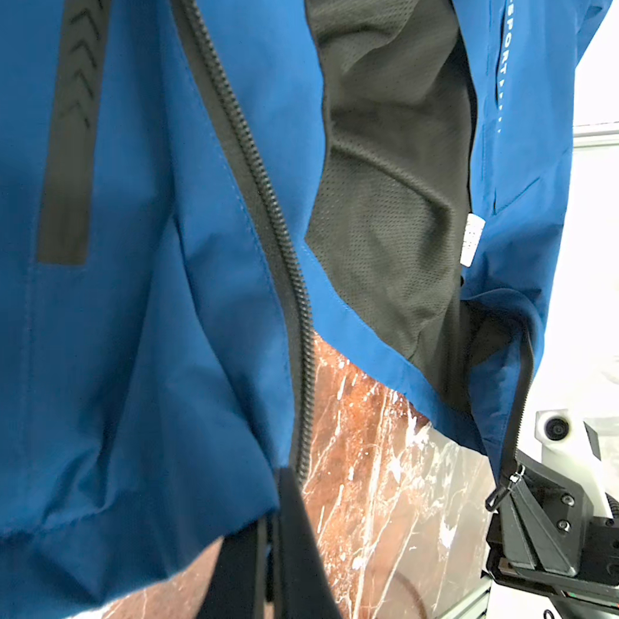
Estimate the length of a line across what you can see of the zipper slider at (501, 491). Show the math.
Real size ≈ 4.5 cm
Edge pixels: (486, 510), (523, 466)
Size in the image = √((523 − 486)² + (510 − 466)²) = 57 px
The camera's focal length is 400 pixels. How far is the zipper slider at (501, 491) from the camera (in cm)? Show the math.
Depth = focal length × real size ÷ size in the image = 400 × 4.5 ÷ 57 = 31.6 cm
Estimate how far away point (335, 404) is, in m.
0.245
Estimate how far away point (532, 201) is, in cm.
35.0
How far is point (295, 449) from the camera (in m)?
0.104
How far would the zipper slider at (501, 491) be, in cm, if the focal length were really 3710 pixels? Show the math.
Depth = focal length × real size ÷ size in the image = 3710 × 4.5 ÷ 57 = 292.9 cm
